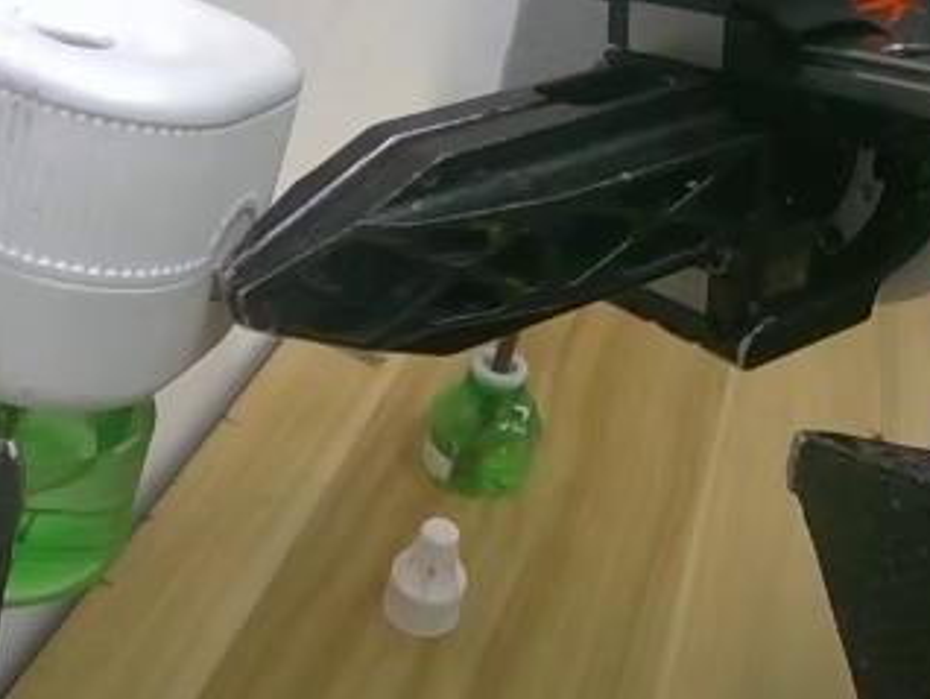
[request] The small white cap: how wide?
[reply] 1.0 inches
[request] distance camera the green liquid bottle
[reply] 4.0 inches
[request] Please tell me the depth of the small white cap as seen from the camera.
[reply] 14.8 inches
